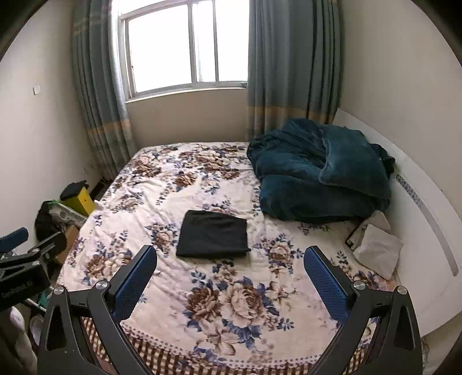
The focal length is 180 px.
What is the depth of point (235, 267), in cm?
66.6
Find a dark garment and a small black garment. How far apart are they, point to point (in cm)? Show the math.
Dark garment: at (318, 173), depth: about 71.4 cm
Small black garment: at (209, 234), depth: about 75.5 cm
Gap across the image: about 54.5 cm
Depth gap = 75.5 - 71.4 = 4.1 cm
Distance = sqrt(gap across the image^2 + depth gap^2) = sqrt(54.5^2 + 4.1^2) = 54.7 cm
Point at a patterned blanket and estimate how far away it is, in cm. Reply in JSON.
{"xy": [254, 313], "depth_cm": 51.9}
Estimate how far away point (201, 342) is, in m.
0.428
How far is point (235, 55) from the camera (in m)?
1.194
